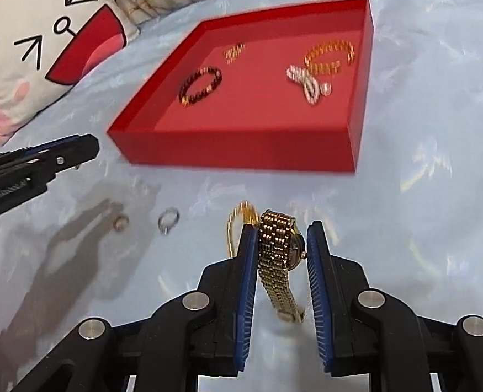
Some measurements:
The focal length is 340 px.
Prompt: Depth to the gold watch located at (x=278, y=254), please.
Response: 5.0 in.

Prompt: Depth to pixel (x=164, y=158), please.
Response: 12.7 in.

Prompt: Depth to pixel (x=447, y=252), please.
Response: 7.3 in.

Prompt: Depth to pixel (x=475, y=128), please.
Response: 9.1 in.

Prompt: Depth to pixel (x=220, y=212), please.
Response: 10.8 in.

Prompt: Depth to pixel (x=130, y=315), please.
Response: 9.4 in.

